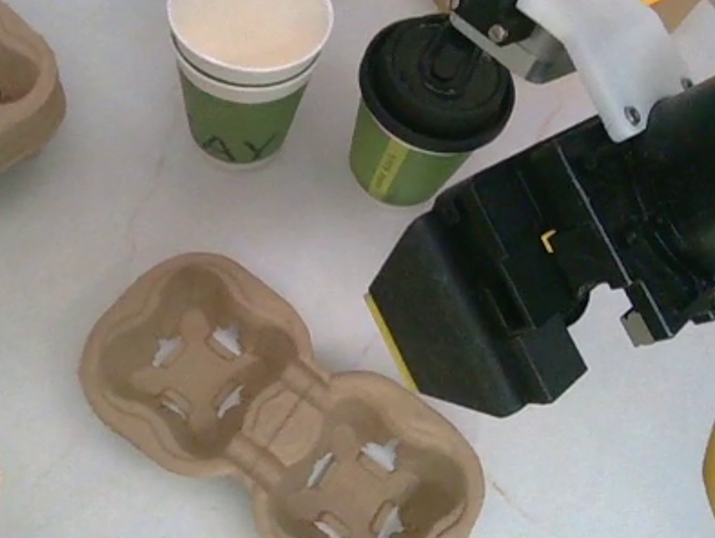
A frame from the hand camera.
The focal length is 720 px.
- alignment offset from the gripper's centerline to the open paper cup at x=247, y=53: 0.051 meters to the left / 0.033 meters down
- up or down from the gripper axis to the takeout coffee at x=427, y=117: down
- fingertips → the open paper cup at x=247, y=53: 0.307 meters
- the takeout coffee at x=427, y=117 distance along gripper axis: 0.289 meters
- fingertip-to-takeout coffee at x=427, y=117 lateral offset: 0.045 meters to the right
